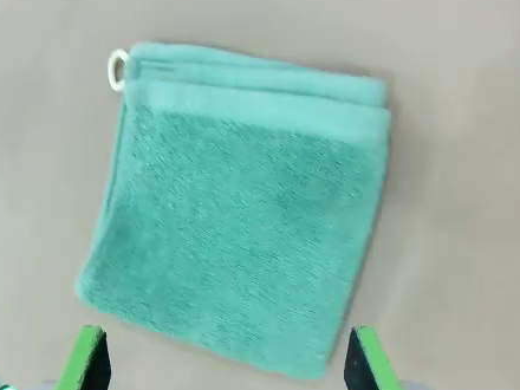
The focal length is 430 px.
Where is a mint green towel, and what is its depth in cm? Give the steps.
Location: (242, 199)
Edges: (204, 346), (268, 61)
Size in the image = sqrt((268 - 204)**2 + (346 - 61)**2) = 292 px
Real size ~ 18.7 cm
Depth = focal length * real size / size in the image = 430 * 18.7 / 292 = 27.5 cm
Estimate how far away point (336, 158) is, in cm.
23.5
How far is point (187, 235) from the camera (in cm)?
27.3
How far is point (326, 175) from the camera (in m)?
0.237
